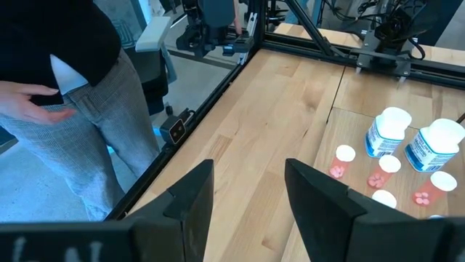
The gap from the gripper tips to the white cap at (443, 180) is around 343 millimeters.
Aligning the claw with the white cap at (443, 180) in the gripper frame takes 273 millimeters right and 118 millimeters down.
